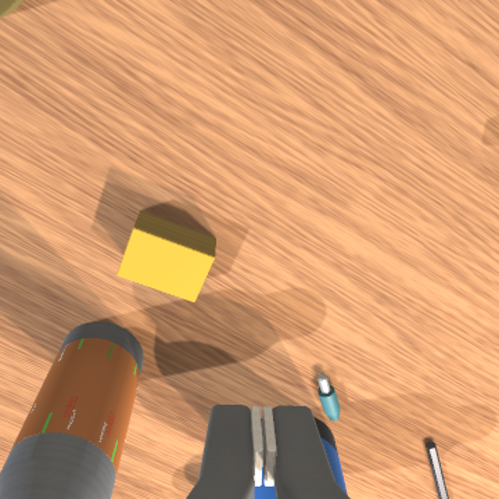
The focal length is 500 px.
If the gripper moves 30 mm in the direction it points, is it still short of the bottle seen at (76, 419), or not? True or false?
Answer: True
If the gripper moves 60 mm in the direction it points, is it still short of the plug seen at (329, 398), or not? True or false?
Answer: True
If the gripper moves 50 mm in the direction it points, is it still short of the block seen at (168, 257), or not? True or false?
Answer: True
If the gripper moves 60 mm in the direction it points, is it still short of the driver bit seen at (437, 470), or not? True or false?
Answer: True
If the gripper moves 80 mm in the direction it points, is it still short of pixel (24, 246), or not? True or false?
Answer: True
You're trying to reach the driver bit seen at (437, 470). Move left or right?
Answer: right
